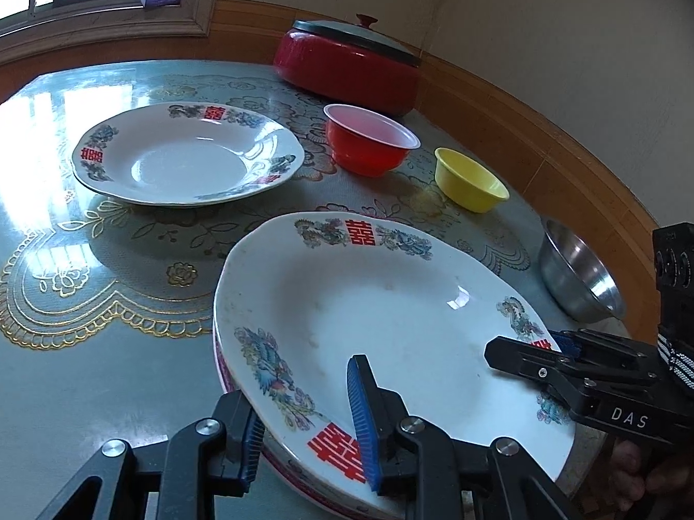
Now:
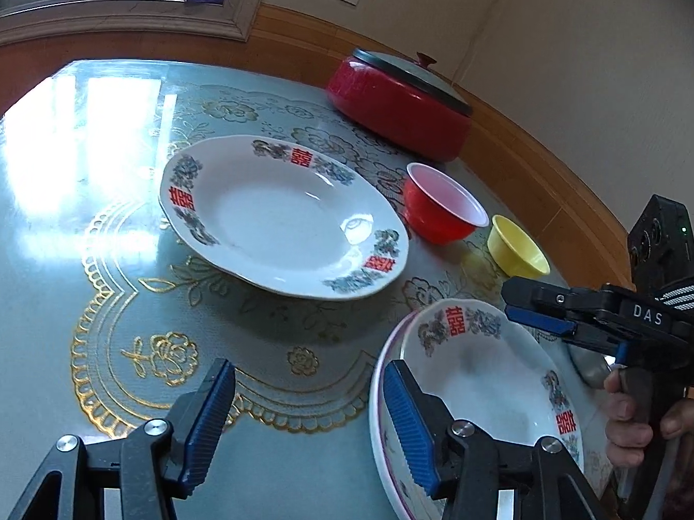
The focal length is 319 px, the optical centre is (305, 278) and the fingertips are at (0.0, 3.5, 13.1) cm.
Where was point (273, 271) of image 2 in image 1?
[162, 196]
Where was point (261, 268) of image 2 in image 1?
[152, 195]
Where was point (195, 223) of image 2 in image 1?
[97, 170]
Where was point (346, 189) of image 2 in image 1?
[253, 131]
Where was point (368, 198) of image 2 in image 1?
[273, 134]
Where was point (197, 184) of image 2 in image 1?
[110, 144]
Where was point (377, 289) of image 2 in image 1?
[246, 194]
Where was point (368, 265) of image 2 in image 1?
[255, 184]
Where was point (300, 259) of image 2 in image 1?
[194, 189]
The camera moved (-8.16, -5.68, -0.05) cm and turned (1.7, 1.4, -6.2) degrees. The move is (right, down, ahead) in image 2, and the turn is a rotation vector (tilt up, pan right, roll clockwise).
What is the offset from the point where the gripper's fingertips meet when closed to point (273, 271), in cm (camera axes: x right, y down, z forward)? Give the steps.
Match in image 1: (162, 196)
Lens distortion: too large to triangulate
Depth by eye ≈ 20.8 cm
Right of the camera = (x − centre x) × depth / focal length = (273 − 305) × 20.8 / 319 = -2.1 cm
Down from the camera = (y − centre y) × depth / focal length = (271 − 278) × 20.8 / 319 = -0.5 cm
From the fingertips = (right, down, depth) − fingertips = (-2.1, -0.5, 20.8) − (0.0, 3.5, 13.1) = (-2.1, -4.0, 7.7) cm
Would closing now pinch that exact spot? no
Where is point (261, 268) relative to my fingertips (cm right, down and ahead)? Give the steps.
Match in image 1: (152, 195)
Lens distortion: too large to triangulate
Depth by eye ≈ 20.7 cm
Right of the camera = (x − centre x) × depth / focal length = (261 − 305) × 20.7 / 319 = -2.9 cm
Down from the camera = (y − centre y) × depth / focal length = (268 − 278) × 20.7 / 319 = -0.6 cm
From the fingertips = (right, down, depth) − fingertips = (-2.9, -0.6, 20.7) − (0.0, 3.5, 13.1) = (-2.9, -4.1, 7.6) cm
Would closing now pinch that exact spot? no
